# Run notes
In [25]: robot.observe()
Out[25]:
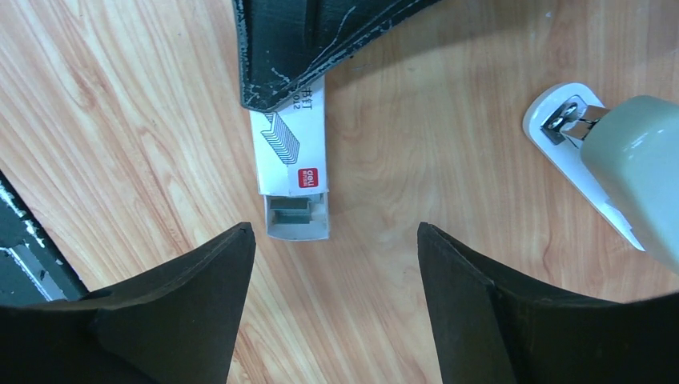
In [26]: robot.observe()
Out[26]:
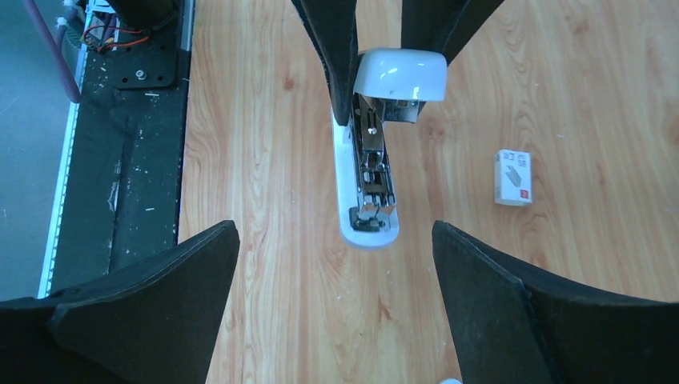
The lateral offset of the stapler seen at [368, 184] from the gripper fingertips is 2 cm to the right.
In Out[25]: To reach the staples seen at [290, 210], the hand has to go left.
